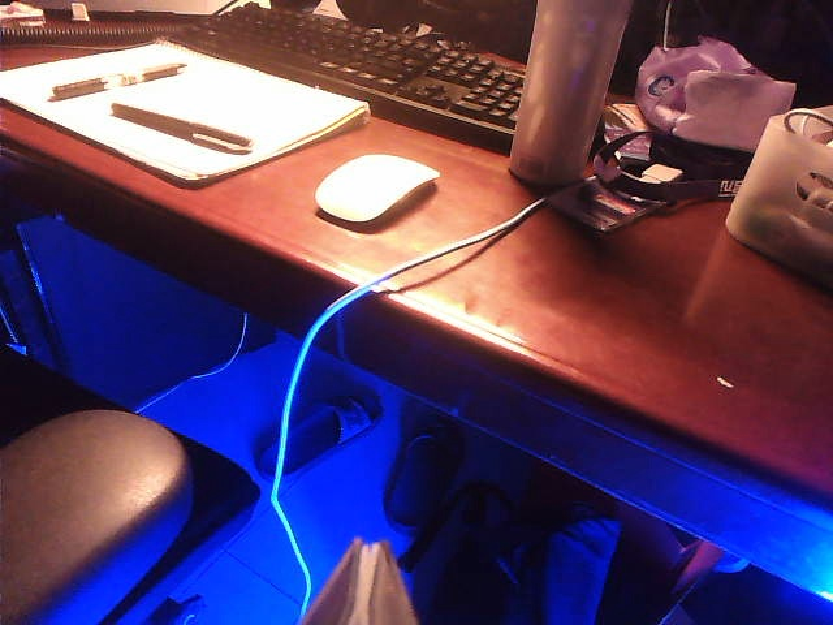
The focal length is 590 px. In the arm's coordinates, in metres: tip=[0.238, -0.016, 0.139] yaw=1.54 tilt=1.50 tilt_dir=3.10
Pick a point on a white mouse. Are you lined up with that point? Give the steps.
White mouse: at (368, 185)
Going straight down, the gripper lands: below the image
Gap right in the image ≈ -0.032 m
Gap up in the image ≈ 0.364 m
Image right, in the arm's axes = (cos(yaw), sin(yaw)) = (cos(1.54), sin(1.54)) = (0.031, 1.000)
Image up, in the arm's axes = (-sin(yaw), cos(yaw)) = (-1.000, 0.031)
Move = gap right × image right + gap up × image up = -0.032 × (0.031, 1.000) + 0.364 × (-1.000, 0.031) = (-0.365, -0.021) m
New position = tip + move = (0.238, -0.016) + (-0.365, -0.021) = (-0.127, -0.037) m
Length of the move = √((-0.365)² + (-0.021)²) = 0.366 m
Lined up (within 0.02 m)? 0.366 ≥ 0.02, so no
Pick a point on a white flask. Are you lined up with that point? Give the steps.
White flask: at (577, 35)
Going straight down, the gripper lands: below the image
Gap right in the image ≈ 0.112 m
Gap up in the image ≈ 0.414 m
Image right, in the arm's axes = (cos(yaw), sin(yaw)) = (cos(1.54), sin(1.54)) = (0.031, 1.000)
Image up, in the arm's axes = (-sin(yaw), cos(yaw)) = (-1.000, 0.031)
Move = gap right × image right + gap up × image up = 0.112 × (0.031, 1.000) + 0.414 × (-1.000, 0.031) = (-0.411, 0.125) m
New position = tip + move = (0.238, -0.016) + (-0.411, 0.125) = (-0.173, 0.109) m
Length of the move = √((-0.411)² + 0.125²) = 0.430 m
Lined up (within 0.02 m)? 0.430 ≥ 0.02, so no
